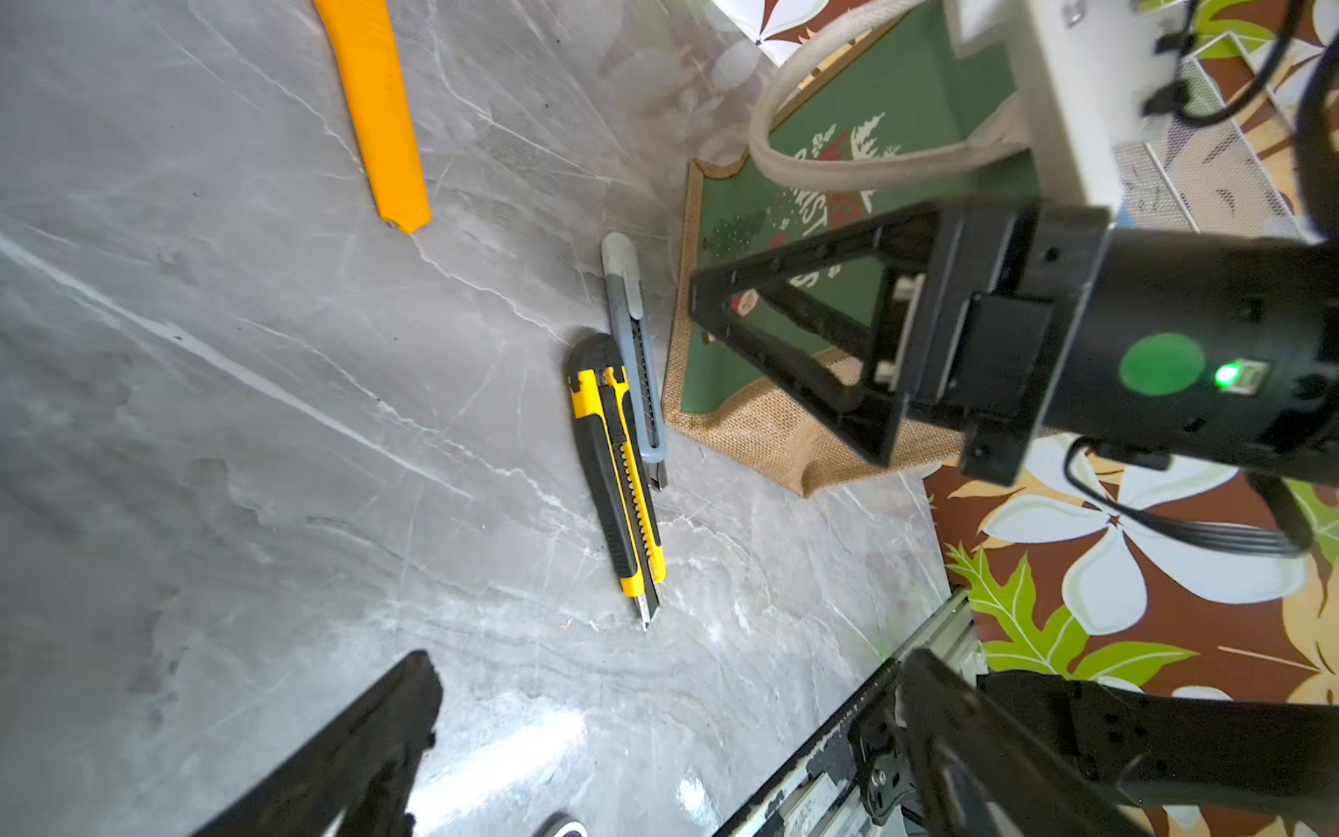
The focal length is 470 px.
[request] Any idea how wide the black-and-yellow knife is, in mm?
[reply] 33
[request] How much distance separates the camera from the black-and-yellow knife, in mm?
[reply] 271
